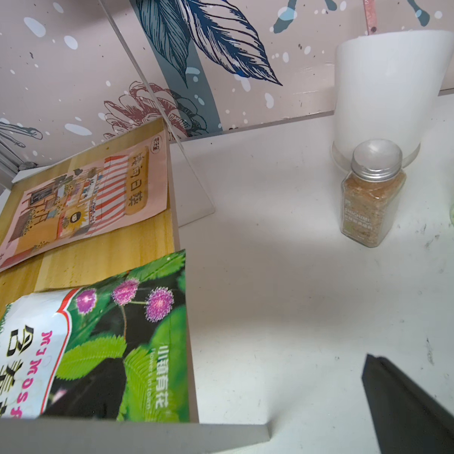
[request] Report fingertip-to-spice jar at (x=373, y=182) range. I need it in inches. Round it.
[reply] 8 inches
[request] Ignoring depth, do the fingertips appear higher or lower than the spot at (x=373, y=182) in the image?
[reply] lower
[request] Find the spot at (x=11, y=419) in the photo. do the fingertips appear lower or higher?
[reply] higher
